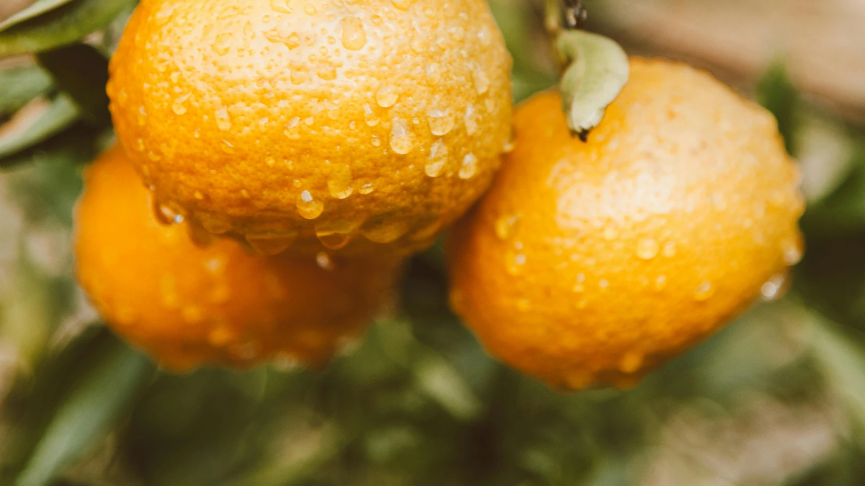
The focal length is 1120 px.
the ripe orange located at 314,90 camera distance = 18.4 cm.
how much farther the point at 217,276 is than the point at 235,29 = 5.2 cm.
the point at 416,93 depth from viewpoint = 18.8 cm.
